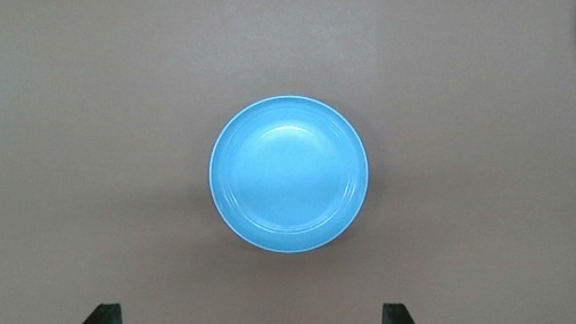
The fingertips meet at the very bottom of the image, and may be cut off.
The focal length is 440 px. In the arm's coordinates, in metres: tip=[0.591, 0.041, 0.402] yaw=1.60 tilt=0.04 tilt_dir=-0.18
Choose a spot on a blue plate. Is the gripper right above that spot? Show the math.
Blue plate: pixel (289, 167)
Where the gripper would land: (276, 155)
Error right in the picture: about 0.017 m
Error up in the picture: about -0.014 m
Picture right, in the arm's axes = (cos(yaw), sin(yaw)) = (cos(1.60), sin(1.60)) = (-0.029, 1.000)
Picture up, in the arm's axes = (-sin(yaw), cos(yaw)) = (-1.000, -0.029)
Move = error right * picture right + error up * picture up = 0.017 * (-0.029, 1.000) + (-0.014) * (-1.000, -0.029) = (0.014, 0.017) m
Target = tip + move = (0.591, 0.041) + (0.014, 0.017) = (0.605, 0.058) m
Distance to move = sqrt(0.014^2 + 0.017^2) = 0.022 m
Lined up (within 0.02 m)? 0.022 >= 0.02, so no
